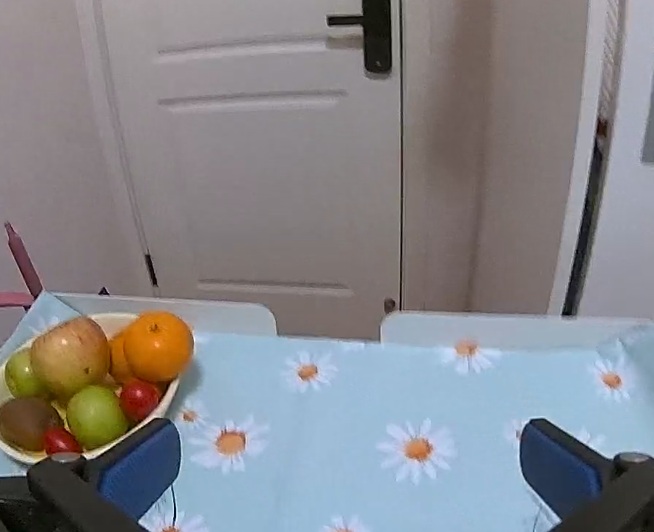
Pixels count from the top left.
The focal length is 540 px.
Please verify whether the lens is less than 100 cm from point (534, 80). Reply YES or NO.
YES
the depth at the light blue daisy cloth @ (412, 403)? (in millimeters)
It's roughly 452 mm from the lens.
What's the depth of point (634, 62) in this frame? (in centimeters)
Depth: 40.5 cm.
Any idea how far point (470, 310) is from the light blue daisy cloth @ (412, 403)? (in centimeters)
About 109.2 cm apart.
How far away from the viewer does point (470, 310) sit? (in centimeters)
Point (470, 310) sits about 149.3 cm away.
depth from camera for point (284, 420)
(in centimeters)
That's 44.5 cm.
